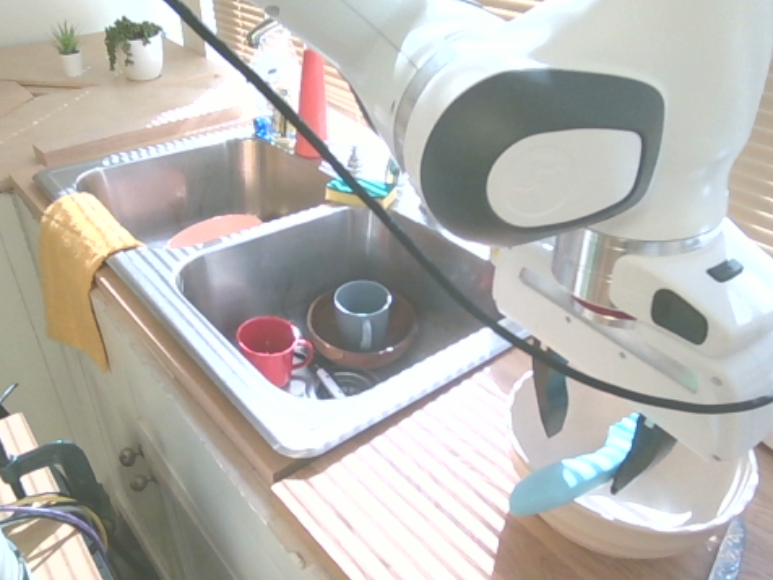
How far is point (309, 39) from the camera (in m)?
0.348
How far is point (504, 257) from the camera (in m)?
0.459
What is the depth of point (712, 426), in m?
0.351
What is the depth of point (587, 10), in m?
0.268
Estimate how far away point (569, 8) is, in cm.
27.1
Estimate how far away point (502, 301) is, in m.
0.482
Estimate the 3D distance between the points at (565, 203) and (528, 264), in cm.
16.1
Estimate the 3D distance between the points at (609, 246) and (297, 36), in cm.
20.2
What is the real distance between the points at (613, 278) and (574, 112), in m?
0.118
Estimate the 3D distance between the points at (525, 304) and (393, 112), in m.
0.196
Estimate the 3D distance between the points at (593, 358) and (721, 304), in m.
0.111
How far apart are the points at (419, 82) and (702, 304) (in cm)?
17.5
